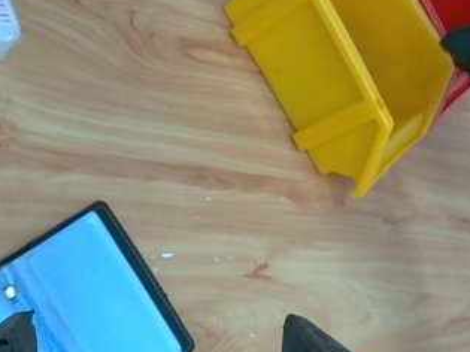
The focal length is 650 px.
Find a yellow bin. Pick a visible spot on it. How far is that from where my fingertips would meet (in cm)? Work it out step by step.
Where the fingertips would meet: at (157, 327), depth ~ 14.9 cm
Yellow bin: at (330, 21), depth ~ 41.2 cm
Forward = object depth - fingertip depth = 41.2 - 14.9 = 26.3 cm
Right of the fingertips ~ 10.8 cm
Down from the fingertips ~ -16.5 cm
Total distance = sqrt(forward**2 + right**2 + down**2) = sqrt(26.3**2 + 10.8**2 + (-16.5)**2) = 32.9 cm
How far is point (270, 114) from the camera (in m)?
0.48
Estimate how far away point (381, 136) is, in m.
0.43
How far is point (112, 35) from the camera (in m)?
0.41
